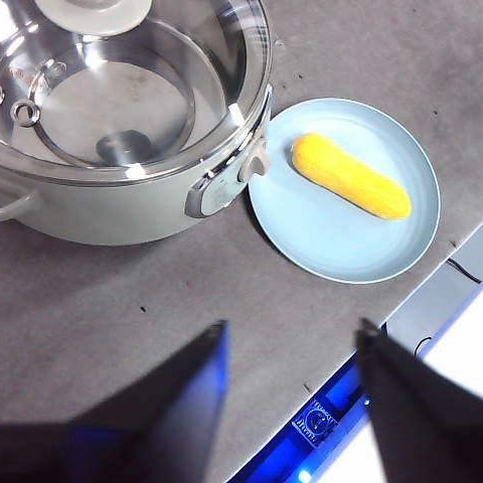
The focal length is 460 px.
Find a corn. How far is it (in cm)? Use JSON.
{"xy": [319, 160], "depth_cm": 44.5}
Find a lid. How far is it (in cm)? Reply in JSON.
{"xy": [75, 108], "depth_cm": 38.0}
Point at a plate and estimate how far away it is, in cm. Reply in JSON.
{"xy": [330, 236], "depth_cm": 44.8}
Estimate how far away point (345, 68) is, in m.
0.52
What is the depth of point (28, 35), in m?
0.36
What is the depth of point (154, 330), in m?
0.39
